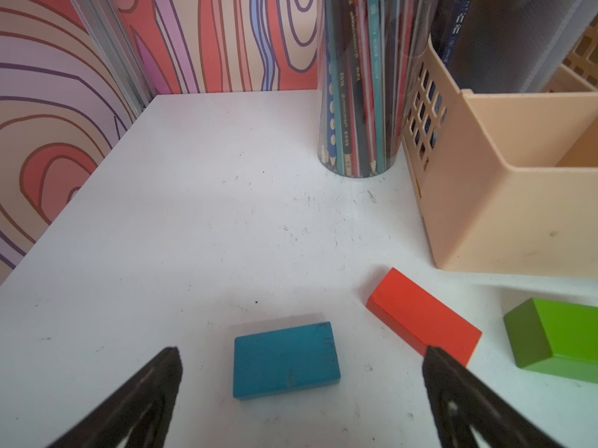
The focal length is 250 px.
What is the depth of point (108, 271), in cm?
20.5
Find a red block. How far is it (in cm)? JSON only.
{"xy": [409, 310], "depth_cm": 15.6}
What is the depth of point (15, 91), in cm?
23.7
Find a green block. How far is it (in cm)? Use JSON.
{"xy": [593, 344], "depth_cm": 12.5}
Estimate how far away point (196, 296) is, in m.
0.19
